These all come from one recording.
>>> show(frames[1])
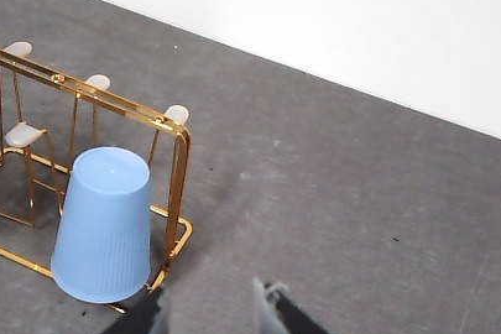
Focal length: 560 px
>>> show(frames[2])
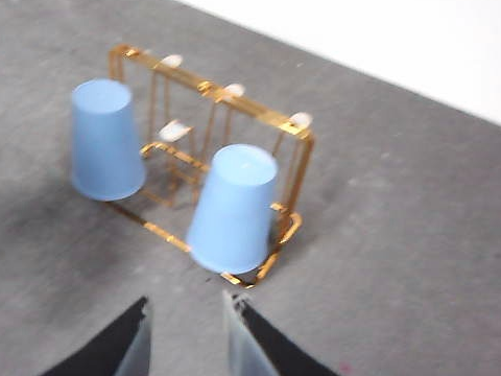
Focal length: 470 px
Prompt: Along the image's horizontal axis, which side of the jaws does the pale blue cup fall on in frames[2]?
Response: left

